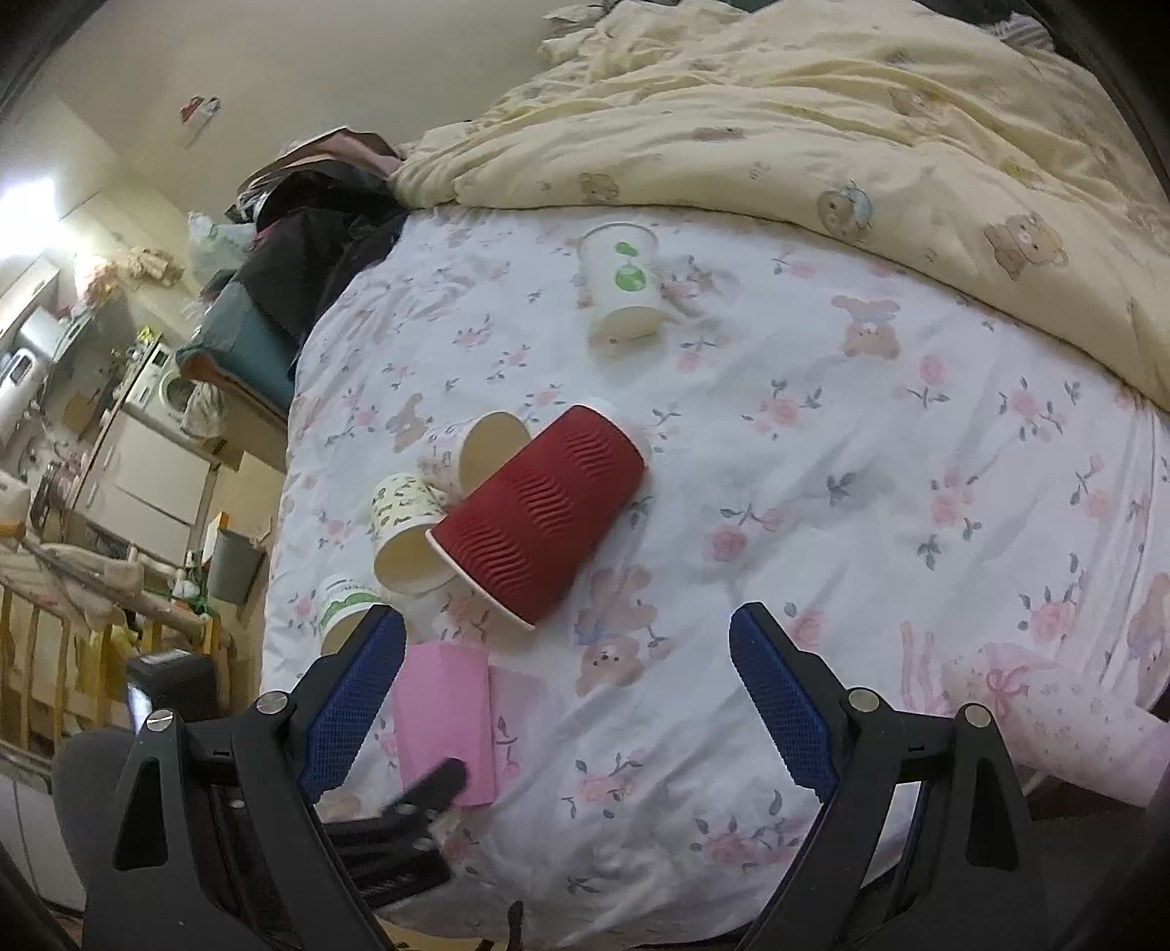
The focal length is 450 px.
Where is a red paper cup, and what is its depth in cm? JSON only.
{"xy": [521, 536], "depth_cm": 23.5}
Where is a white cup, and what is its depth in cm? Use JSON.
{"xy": [619, 255], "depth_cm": 31.9}
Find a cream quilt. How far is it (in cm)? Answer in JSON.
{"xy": [659, 126], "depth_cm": 37.9}
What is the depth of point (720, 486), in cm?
26.2
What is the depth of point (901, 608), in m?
0.170
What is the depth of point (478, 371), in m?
0.432
